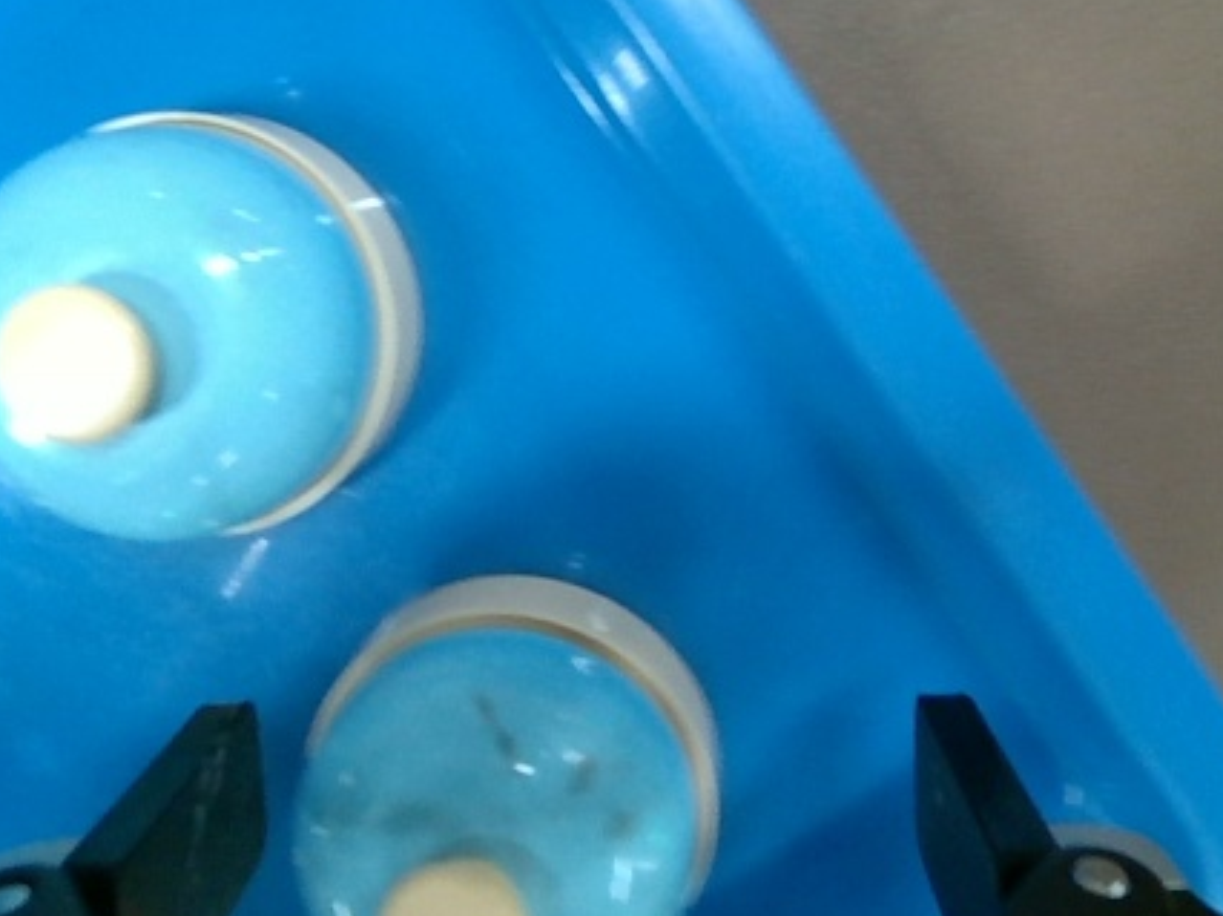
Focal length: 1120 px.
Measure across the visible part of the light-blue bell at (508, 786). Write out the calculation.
Physical span ≈ 6.1 cm
Opposite edges: (300, 786), (719, 786)
Apparent span = 719 - 300 = 419 px
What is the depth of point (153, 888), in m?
0.118
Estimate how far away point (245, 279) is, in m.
0.141
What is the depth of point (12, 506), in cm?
18.3
